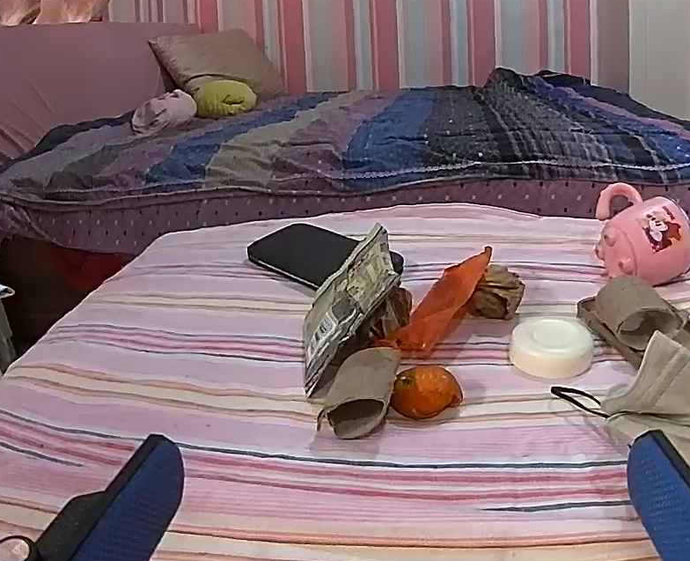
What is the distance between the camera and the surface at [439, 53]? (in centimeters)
Roughly 272.9 centimeters
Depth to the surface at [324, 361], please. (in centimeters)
Roughly 34.6 centimeters
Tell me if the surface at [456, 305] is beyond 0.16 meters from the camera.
Yes
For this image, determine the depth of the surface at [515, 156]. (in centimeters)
Roughly 100.2 centimeters
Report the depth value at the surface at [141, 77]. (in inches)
Roughly 90.4 inches
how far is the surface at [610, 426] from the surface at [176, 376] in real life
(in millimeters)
Roughly 289 millimeters
